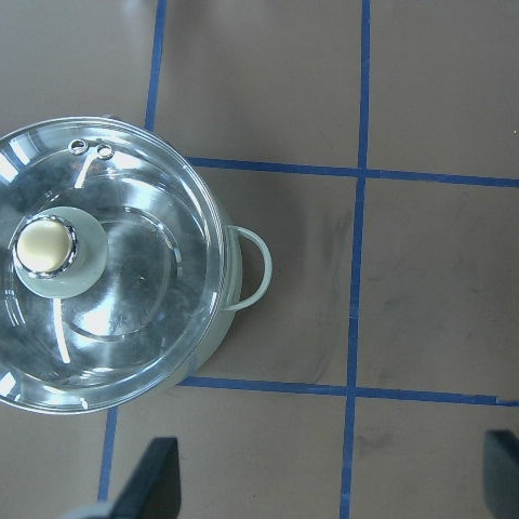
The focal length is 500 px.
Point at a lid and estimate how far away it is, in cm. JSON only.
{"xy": [84, 251], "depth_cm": 36.2}
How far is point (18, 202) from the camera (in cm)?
45.0
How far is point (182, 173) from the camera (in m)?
0.421
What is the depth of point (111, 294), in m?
0.483
